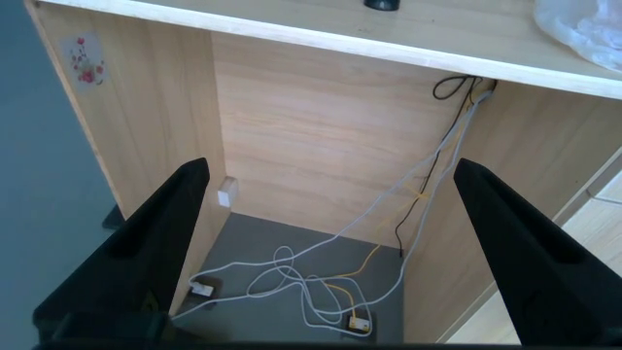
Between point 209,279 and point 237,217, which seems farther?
point 237,217

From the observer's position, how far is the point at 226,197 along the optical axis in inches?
45.62

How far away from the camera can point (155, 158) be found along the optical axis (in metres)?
0.756

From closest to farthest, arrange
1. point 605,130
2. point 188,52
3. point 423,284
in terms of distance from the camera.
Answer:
point 605,130, point 188,52, point 423,284

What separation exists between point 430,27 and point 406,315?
0.940m

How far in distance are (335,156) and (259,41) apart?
411mm

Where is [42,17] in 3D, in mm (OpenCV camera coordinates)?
(-374, -227, 444)

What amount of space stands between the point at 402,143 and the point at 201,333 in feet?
2.851

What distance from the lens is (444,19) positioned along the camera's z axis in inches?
17.68

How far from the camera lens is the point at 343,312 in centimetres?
109.9

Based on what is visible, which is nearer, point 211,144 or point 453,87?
point 453,87

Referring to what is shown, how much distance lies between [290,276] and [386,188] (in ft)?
1.530

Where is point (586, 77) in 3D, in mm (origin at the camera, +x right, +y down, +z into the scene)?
(284, -109, 340)

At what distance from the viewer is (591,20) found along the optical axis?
0.381m

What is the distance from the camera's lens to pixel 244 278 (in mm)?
1155

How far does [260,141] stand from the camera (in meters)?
1.063

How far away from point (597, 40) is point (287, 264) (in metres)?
1.039

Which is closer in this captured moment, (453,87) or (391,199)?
(453,87)

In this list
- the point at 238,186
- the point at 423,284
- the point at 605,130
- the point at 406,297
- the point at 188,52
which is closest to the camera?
the point at 605,130

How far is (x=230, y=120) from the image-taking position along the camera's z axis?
3.380 ft

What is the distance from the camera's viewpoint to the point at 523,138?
2.026ft

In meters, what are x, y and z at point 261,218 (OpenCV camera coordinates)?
(-0.209, 0.149, 1.316)

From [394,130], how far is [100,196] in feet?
3.990
